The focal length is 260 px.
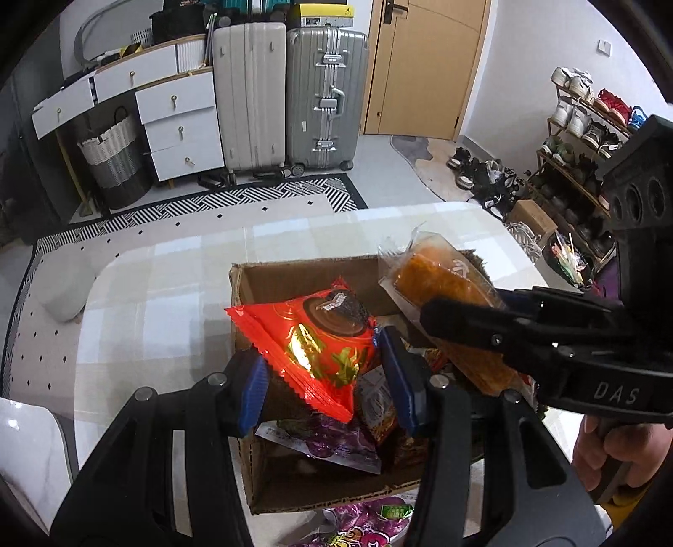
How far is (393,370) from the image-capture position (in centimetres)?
8.5

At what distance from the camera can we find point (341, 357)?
3.64 inches

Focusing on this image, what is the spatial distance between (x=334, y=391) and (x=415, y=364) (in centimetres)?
3.2

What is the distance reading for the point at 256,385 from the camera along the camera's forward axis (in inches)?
2.99

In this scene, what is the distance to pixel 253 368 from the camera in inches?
3.09

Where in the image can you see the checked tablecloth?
(168, 295)

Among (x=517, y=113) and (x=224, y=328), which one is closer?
(x=224, y=328)

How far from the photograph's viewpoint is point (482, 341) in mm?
104

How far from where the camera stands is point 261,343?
87mm

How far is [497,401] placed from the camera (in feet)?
0.199

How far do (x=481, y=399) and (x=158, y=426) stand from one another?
3.78 inches

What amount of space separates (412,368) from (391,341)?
0.018 meters

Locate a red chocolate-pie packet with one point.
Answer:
[311,337]

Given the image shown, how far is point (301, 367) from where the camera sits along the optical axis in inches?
3.49

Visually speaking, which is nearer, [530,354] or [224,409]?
[224,409]

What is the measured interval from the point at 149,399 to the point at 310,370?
58mm

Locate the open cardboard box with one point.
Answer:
(269,282)

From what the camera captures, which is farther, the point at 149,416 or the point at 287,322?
the point at 287,322

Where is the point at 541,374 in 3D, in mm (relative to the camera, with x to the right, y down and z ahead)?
(91, 46, 79)

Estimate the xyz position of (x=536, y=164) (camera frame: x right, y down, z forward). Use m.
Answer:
(1.728, -0.904, 1.564)
